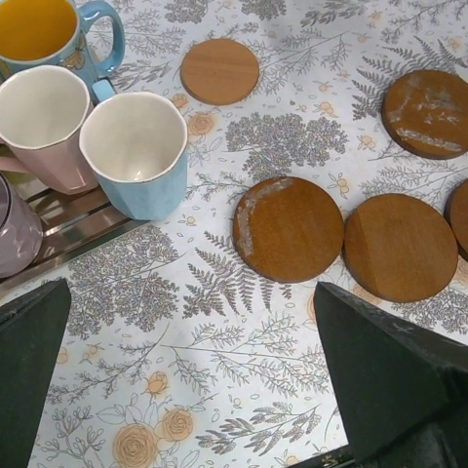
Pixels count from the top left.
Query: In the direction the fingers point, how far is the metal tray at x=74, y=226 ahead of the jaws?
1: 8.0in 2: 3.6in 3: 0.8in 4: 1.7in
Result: 1
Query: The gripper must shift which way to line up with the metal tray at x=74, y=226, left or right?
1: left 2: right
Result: 1
